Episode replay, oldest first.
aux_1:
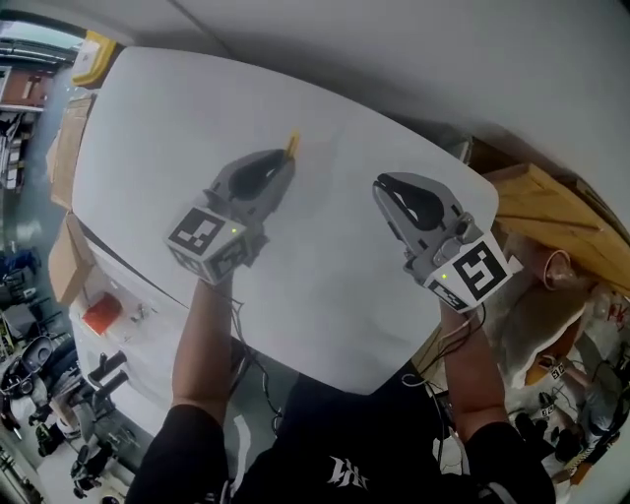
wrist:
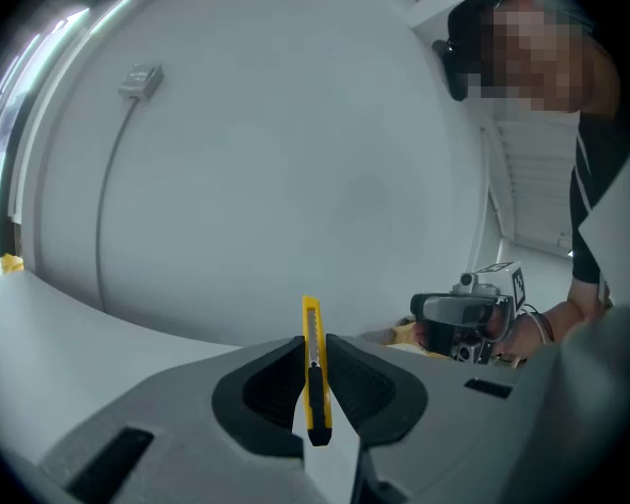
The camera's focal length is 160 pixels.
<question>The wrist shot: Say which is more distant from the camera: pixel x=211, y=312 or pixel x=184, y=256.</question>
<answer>pixel x=211, y=312</answer>
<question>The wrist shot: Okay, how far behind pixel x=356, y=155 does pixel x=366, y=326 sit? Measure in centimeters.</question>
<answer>17.9</answer>
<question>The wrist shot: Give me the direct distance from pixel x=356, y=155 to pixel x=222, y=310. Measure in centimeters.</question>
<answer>55.7</answer>
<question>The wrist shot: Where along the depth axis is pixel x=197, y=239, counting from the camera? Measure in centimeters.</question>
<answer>30.3</answer>
